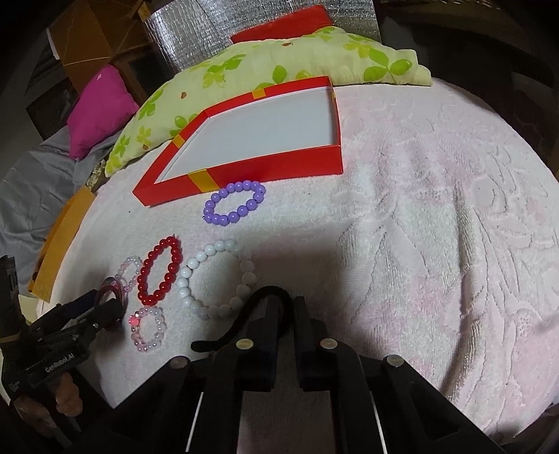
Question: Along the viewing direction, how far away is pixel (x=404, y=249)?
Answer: Somewhere near 12.5 centimetres.

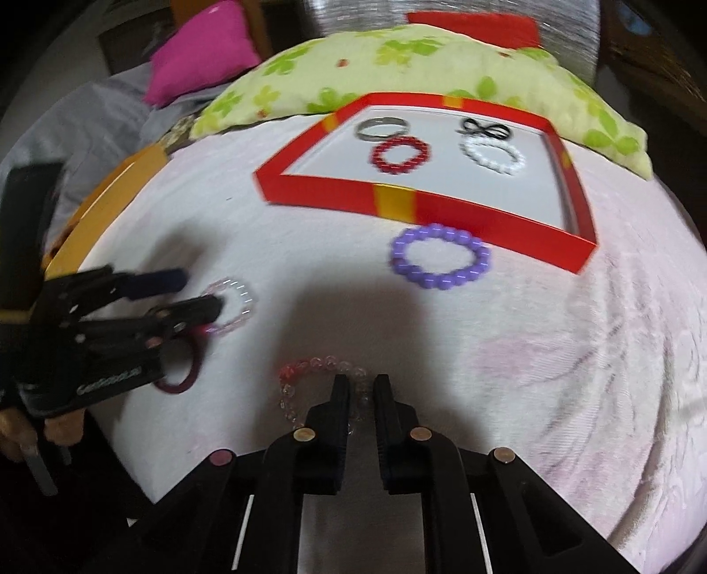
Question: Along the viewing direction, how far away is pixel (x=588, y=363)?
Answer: Somewhere near 11.0 centimetres.

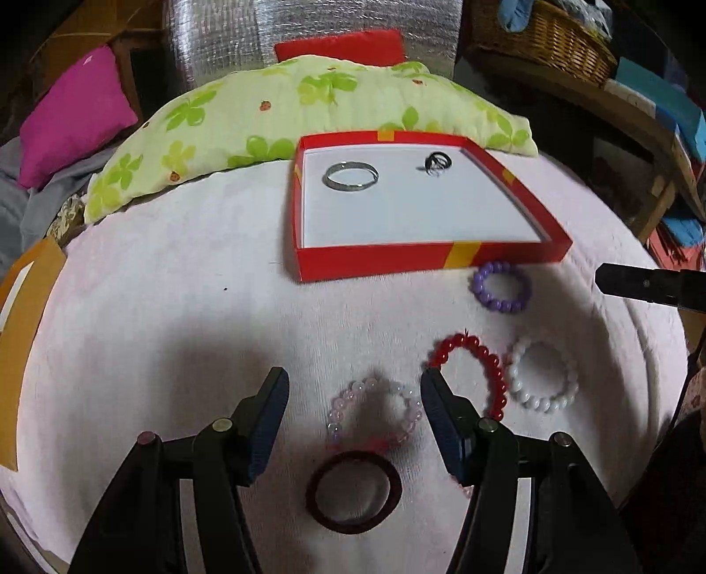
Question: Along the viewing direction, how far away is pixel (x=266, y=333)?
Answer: Somewhere near 18.0 centimetres.

